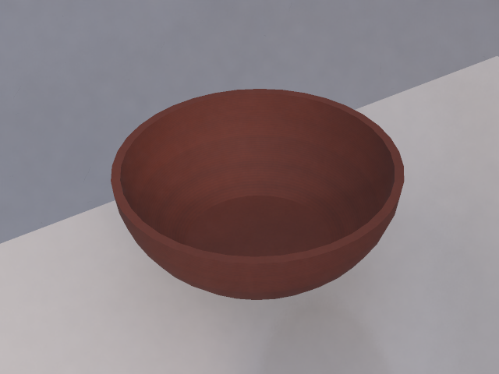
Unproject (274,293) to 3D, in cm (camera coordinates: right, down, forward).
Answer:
(0.7, 3.2, 30.4)

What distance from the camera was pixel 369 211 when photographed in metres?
0.34

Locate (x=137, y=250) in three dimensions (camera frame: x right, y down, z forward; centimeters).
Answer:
(-3.9, 2.2, 34.9)

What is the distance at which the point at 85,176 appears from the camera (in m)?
1.56

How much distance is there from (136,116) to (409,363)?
1.42 m

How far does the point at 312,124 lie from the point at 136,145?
0.07 m

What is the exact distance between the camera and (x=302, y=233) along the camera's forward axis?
1.144 feet

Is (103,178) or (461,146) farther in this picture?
(103,178)

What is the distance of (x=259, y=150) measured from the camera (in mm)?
369

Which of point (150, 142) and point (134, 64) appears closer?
point (150, 142)

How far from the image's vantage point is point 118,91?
175.4 centimetres

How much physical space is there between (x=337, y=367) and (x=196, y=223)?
79 millimetres

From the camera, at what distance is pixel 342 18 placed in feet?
6.41

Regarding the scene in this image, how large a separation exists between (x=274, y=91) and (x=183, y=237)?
6.3cm

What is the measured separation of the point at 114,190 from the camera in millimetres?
318

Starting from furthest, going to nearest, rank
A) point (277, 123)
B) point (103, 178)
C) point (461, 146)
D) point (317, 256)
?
point (103, 178), point (461, 146), point (277, 123), point (317, 256)

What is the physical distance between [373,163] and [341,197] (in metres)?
0.02

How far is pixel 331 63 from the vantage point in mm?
1817

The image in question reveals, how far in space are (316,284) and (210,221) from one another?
61 millimetres

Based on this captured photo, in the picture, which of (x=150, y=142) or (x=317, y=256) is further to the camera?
(x=150, y=142)

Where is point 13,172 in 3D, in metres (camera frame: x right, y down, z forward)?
(-0.367, -0.022, 1.570)

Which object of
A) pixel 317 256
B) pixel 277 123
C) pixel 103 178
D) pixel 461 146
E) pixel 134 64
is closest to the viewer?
pixel 317 256

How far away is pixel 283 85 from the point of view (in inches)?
69.33
